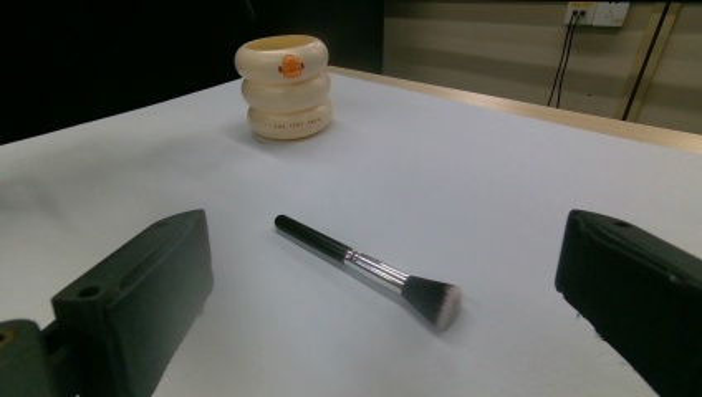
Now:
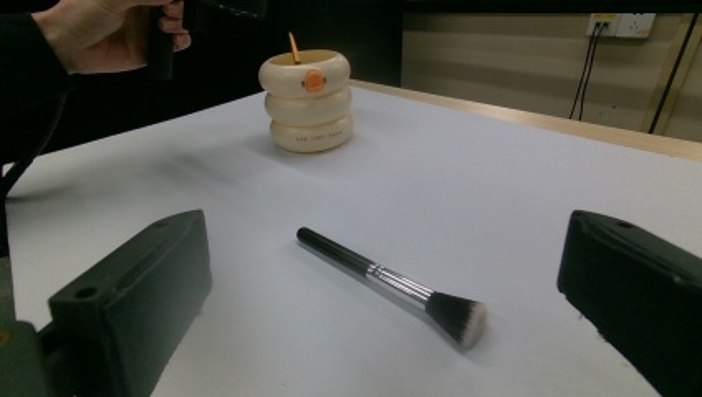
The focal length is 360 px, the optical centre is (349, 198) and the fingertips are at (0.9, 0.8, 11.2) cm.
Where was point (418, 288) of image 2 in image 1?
[395, 273]
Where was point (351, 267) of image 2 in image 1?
[330, 253]
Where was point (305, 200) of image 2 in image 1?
[283, 188]
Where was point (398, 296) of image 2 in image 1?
[375, 281]
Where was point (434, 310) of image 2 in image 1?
[410, 293]
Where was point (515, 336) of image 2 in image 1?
[489, 317]
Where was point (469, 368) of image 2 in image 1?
[443, 348]
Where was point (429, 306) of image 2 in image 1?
[405, 290]
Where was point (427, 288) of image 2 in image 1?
[404, 273]
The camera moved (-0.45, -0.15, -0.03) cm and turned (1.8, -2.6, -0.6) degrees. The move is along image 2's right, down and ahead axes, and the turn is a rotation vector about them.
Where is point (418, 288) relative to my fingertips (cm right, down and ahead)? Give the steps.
Match in image 1: (395, 273)
Lens distortion: small
With the camera's turn undone = (395, 273) rotated by (-1.8, 2.6, 0.6) degrees = (411, 286)
Disparity in x = 411 - 418 = -7 px, too small to triangulate
Depth ≈ 21.3 cm
Right of the camera = (x - centre x) · depth / focal length = (418 - 349) · 21.3 / 360 = 4.1 cm
Down from the camera = (y - centre y) · depth / focal length = (288 - 198) · 21.3 / 360 = 5.3 cm
From the fingertips = (right, down, depth) - fingertips = (4.1, 5.3, 21.3) - (0.9, 0.8, 11.2) = (3.2, 4.5, 10.1) cm
Is that point where the fingertips would close? no
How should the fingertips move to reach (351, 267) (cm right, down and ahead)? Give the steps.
Match in image 1: (330, 253)
Lens distortion: small
With the camera's turn undone = (330, 253) rotated by (-1.8, 2.6, 0.6) degrees = (346, 264)
Disparity in x = 346 - 351 = -5 px, too small to triangulate
Depth ≈ 24.2 cm
Right of the camera = (x - centre x) · depth / focal length = (351 - 349) · 24.2 / 360 = 0.1 cm
Down from the camera = (y - centre y) · depth / focal length = (267 - 198) · 24.2 / 360 = 4.6 cm
From the fingertips = (right, down, depth) - fingertips = (0.1, 4.6, 24.2) - (0.9, 0.8, 11.2) = (-0.8, 3.8, 13.0) cm
Is that point where the fingertips would close? no
